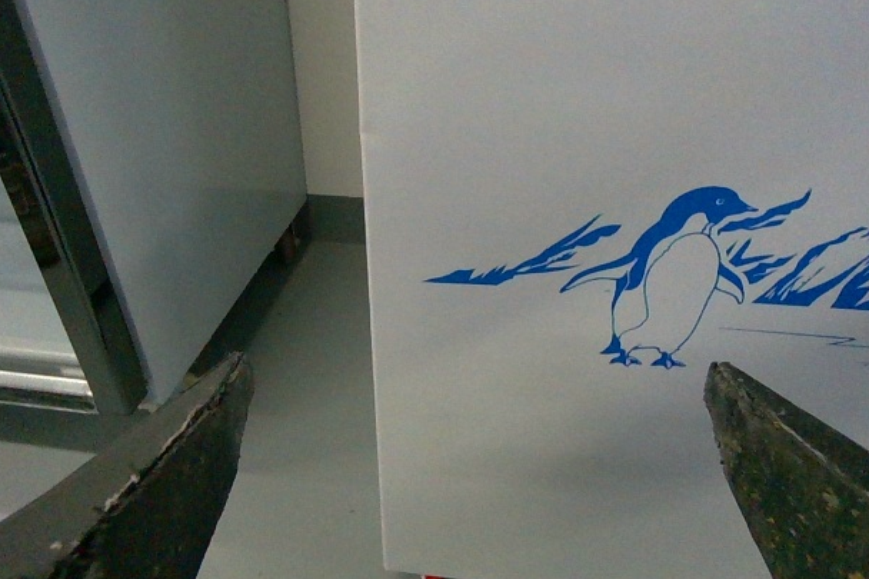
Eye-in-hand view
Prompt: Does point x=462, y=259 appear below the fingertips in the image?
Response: no

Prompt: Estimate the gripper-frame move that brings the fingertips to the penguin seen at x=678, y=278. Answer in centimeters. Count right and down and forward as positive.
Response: 13.6, 10.4, 20.0

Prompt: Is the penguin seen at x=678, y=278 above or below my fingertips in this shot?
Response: above

